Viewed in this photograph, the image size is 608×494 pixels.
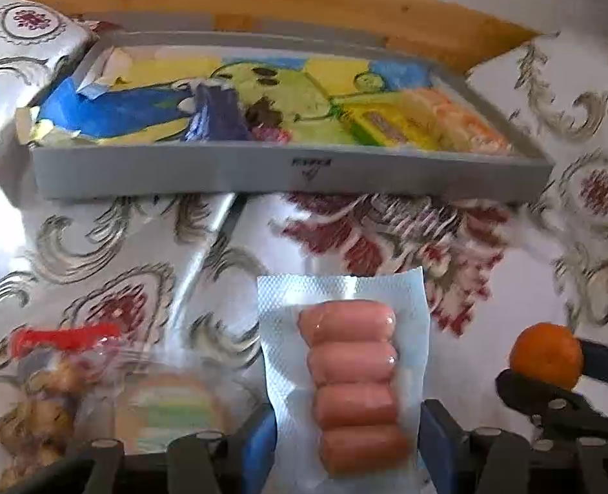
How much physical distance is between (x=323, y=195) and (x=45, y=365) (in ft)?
0.612

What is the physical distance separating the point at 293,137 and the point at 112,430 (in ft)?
0.780

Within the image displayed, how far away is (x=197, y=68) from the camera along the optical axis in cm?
43.5

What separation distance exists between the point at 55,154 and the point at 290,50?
0.301 m

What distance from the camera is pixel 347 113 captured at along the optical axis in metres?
0.371

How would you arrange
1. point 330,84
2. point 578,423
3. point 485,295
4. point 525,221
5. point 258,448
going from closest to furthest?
point 258,448
point 578,423
point 485,295
point 525,221
point 330,84

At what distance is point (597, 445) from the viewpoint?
0.082 meters

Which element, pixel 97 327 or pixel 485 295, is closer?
pixel 97 327

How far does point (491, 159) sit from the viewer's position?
0.299 meters

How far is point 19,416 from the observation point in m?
0.164

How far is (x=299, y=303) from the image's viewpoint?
0.549 feet

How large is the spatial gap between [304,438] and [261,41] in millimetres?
418

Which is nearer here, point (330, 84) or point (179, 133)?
point (179, 133)

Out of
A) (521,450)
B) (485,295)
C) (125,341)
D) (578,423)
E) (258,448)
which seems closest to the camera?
(521,450)

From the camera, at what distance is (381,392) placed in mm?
148

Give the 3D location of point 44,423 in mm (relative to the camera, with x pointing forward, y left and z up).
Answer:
(161, 106, -67)

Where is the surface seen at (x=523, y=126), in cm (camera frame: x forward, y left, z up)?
(38.3, -19.1, 11.1)

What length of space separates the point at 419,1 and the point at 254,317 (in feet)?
1.344

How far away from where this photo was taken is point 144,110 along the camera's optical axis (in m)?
0.359

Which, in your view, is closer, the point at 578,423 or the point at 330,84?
the point at 578,423

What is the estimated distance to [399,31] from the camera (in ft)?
1.569

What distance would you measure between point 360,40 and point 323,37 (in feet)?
0.130

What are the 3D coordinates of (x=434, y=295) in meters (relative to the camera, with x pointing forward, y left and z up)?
(0.257, -0.072, -0.026)
